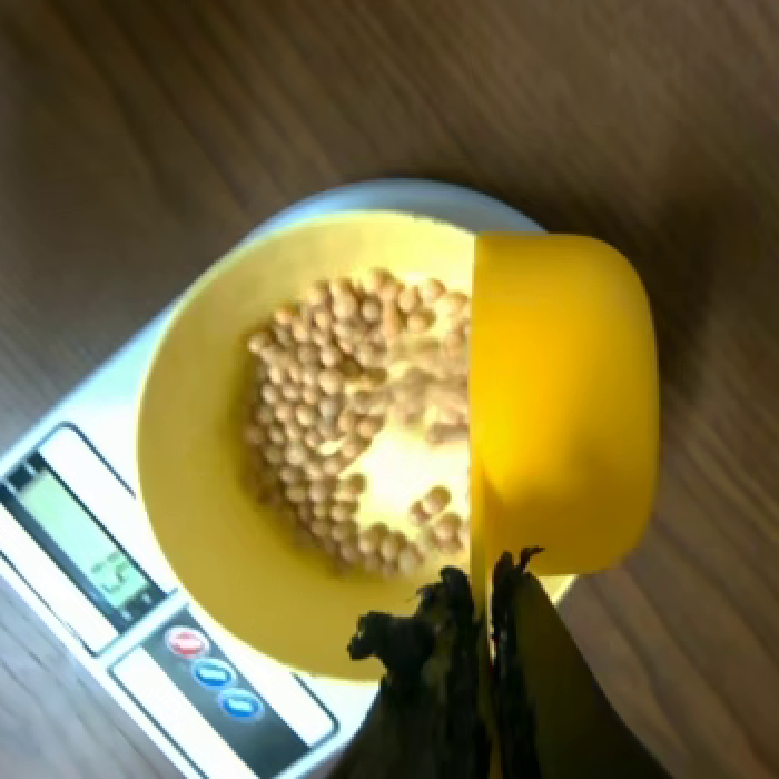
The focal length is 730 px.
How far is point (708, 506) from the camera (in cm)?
26.5
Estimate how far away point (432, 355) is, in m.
0.213
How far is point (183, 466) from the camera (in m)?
0.193
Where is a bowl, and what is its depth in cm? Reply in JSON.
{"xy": [261, 582], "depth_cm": 20.1}
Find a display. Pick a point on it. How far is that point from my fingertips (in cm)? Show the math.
Where the fingertips would meet: pixel (458, 640), depth ≈ 9.5 cm
Display: pixel (54, 508), depth ≈ 24.6 cm
Forward = object depth - fingertip depth = 24.6 - 9.5 = 15.1 cm
Right of the fingertips ≈ -13.9 cm
Down from the fingertips ≈ 1.1 cm
Distance = √(forward² + right² + down²) = √(15.1² + (-13.9)² + 1.1²) = 20.6 cm
